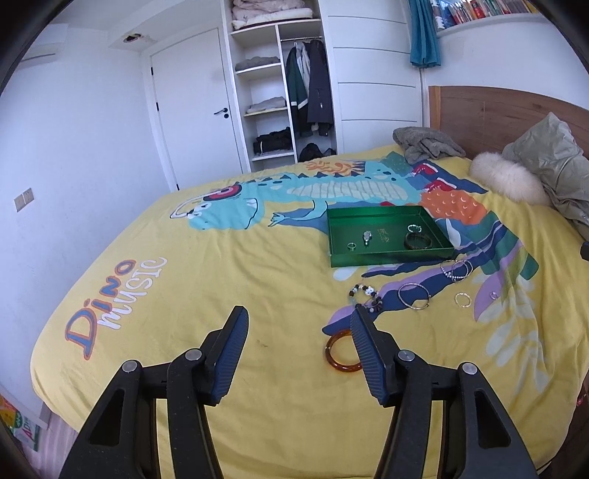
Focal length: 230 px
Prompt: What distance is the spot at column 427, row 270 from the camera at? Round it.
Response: 44 cm

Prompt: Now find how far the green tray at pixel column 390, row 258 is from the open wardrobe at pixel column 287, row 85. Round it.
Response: 161 cm

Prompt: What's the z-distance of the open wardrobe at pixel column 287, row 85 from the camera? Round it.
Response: 140 cm

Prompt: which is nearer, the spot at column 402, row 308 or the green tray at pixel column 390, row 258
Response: the spot at column 402, row 308

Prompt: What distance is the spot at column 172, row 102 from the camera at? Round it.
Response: 175 cm

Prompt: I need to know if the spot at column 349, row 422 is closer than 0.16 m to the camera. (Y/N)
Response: N

